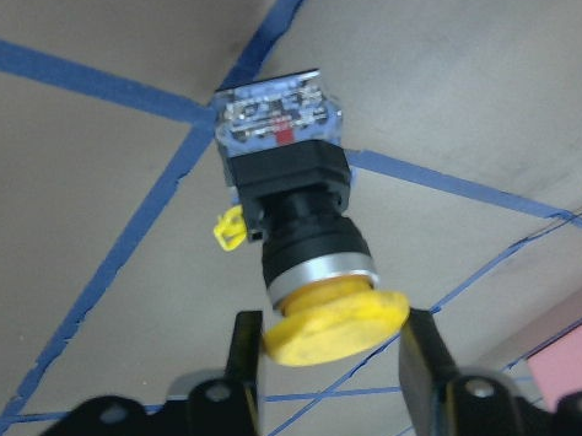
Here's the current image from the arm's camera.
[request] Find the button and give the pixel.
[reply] (290,179)
